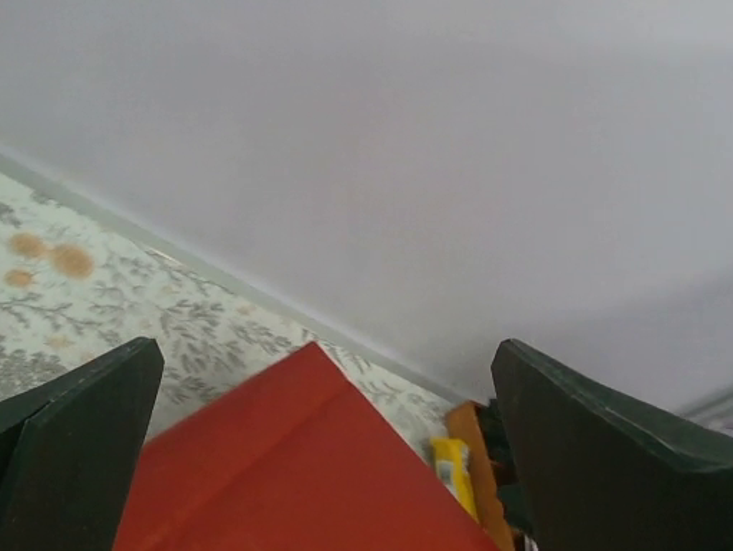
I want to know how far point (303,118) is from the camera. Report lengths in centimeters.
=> ~53.0 cm
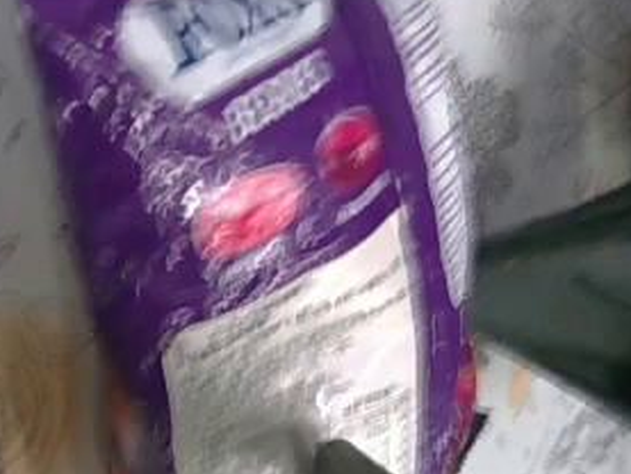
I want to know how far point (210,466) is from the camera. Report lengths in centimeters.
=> ~13.2 cm
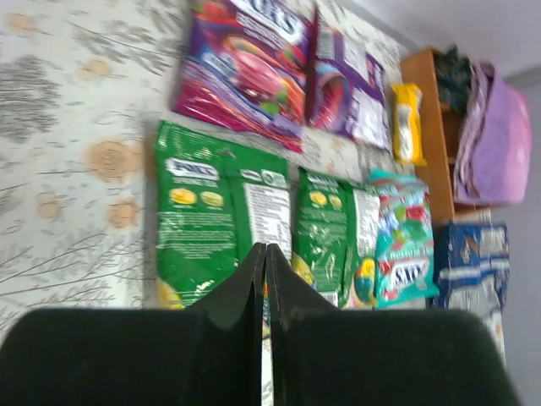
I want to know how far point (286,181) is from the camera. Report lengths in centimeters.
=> ~32.7 cm
